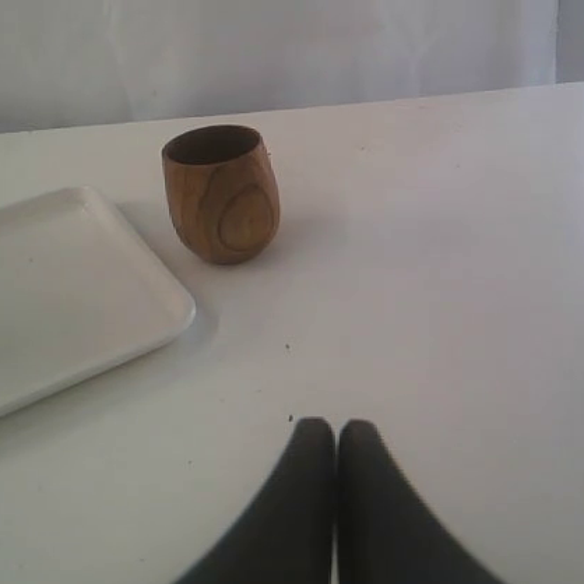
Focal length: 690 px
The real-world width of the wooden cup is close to 7.8 centimetres.
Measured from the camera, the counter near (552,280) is 44.2 centimetres away.
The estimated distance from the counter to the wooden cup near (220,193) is 22.6 centimetres.
